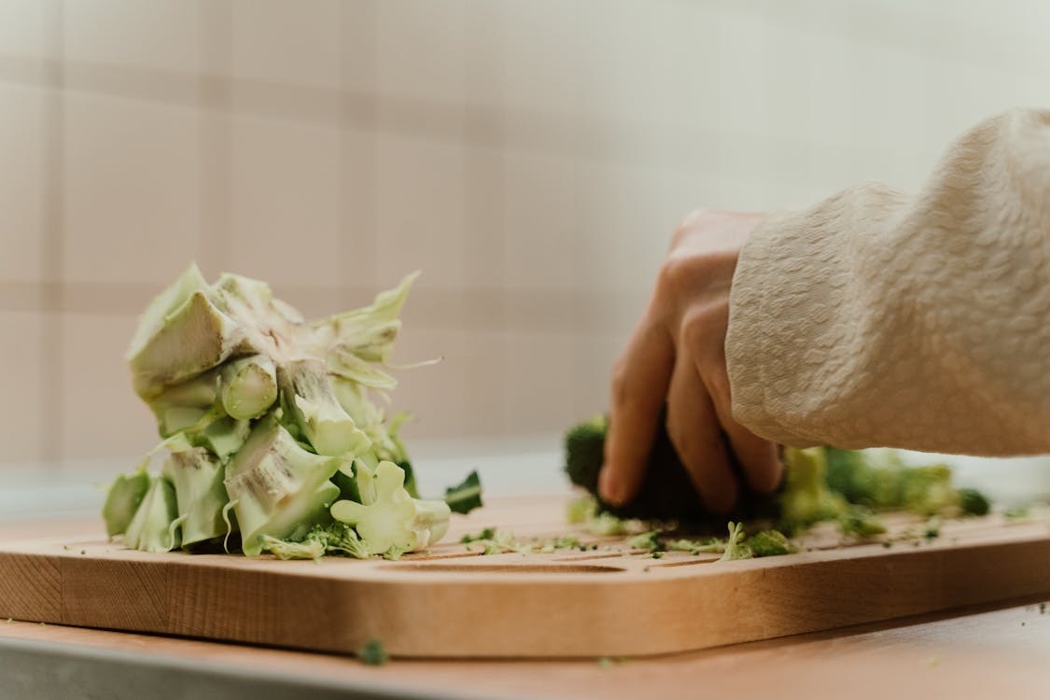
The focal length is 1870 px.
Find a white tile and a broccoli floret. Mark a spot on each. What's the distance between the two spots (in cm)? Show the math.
White tile: pixel (128, 190), depth ≈ 107.0 cm
Broccoli floret: pixel (655, 483), depth ≈ 67.2 cm
Offset across the image ≈ 30.7 cm
Depth offset = 107.0 - 67.2 = 39.8 cm
Total distance = √(offset across the image² + depth offset²) = √(30.7² + 39.8²) = 50.3 cm
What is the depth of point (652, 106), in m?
1.476
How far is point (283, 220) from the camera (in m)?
1.158
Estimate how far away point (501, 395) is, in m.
1.308
